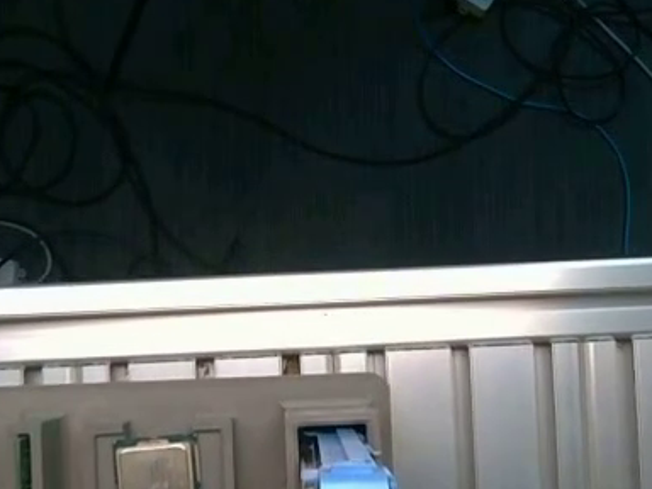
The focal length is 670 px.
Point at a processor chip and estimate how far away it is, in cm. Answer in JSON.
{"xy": [155, 469], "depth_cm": 29.1}
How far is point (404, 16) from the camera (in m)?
1.167
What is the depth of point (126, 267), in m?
1.137
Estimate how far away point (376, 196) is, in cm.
115.5
